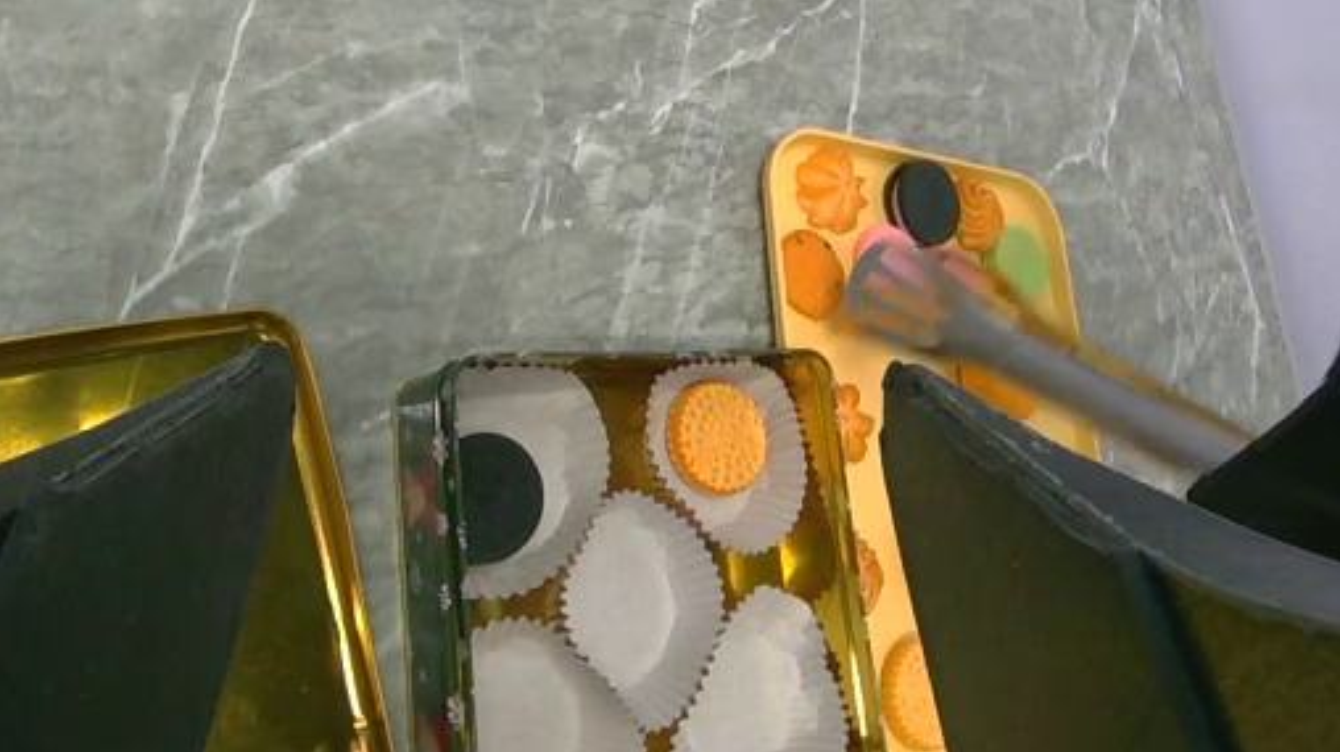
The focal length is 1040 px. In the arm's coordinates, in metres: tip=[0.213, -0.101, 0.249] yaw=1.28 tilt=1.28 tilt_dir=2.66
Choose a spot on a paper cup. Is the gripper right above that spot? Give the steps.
Paper cup: at (642, 587)
Spot straight below the gripper: (221, 512)
Gap right in the image ≈ 0.152 m
Gap up in the image ≈ -0.019 m
Image right, in the arm's axes = (cos(yaw), sin(yaw)) = (cos(1.28), sin(1.28)) = (0.287, 0.958)
Image up, in the arm's axes = (-sin(yaw), cos(yaw)) = (-0.958, 0.287)
Move = gap right * image right + gap up * image up = 0.152 * (0.287, 0.958) + (-0.019) * (-0.958, 0.287) = (0.062, 0.140) m
Goal = tip + move = (0.213, -0.101) + (0.062, 0.140) = (0.275, 0.039) m
Distance to move = sqrt(0.062^2 + 0.140^2) = 0.153 m
Lined up (within 0.02 m)? 0.153 >= 0.02, so no
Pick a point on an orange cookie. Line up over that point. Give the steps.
Orange cookie: at (718, 434)
Spot straight below the gripper: (221, 512)
Gap right in the image ≈ 0.190 m
Gap up in the image ≈ 0.043 m
Image right, in the arm's axes = (cos(yaw), sin(yaw)) = (cos(1.28), sin(1.28)) = (0.287, 0.958)
Image up, in the arm's axes = (-sin(yaw), cos(yaw)) = (-0.958, 0.287)
Move = gap right * image right + gap up * image up = 0.190 * (0.287, 0.958) + 0.043 * (-0.958, 0.287) = (0.013, 0.194) m
Goal = tip + move = (0.213, -0.101) + (0.013, 0.194) = (0.226, 0.093) m
Distance to move = sqrt(0.013^2 + 0.194^2) = 0.194 m
Already lined up (within 0.02 m)? 0.194 >= 0.02, so no
